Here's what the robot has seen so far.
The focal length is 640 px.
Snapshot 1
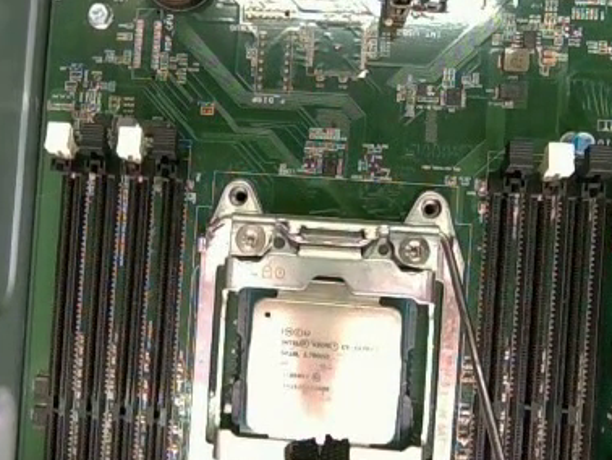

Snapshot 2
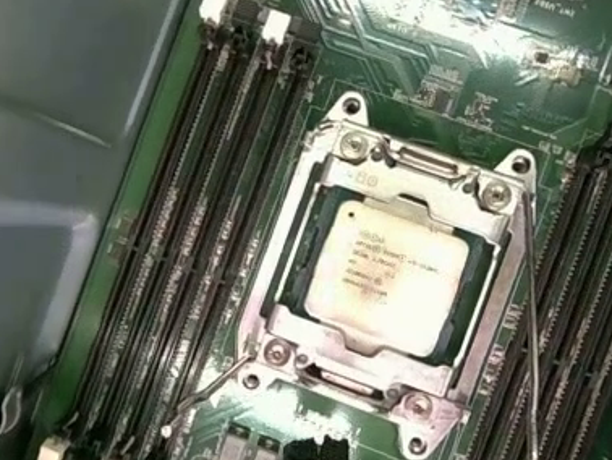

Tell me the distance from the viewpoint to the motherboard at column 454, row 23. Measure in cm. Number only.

20.7

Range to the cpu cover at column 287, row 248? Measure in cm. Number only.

20.5

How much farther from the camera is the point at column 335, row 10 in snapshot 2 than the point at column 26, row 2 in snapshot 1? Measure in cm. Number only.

2.7

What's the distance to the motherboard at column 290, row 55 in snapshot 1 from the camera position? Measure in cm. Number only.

18.9

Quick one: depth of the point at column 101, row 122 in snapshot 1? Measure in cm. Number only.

18.9

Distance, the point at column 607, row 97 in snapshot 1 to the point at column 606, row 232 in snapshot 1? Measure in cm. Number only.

3.9

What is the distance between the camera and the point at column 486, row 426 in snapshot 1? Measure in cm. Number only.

18.6

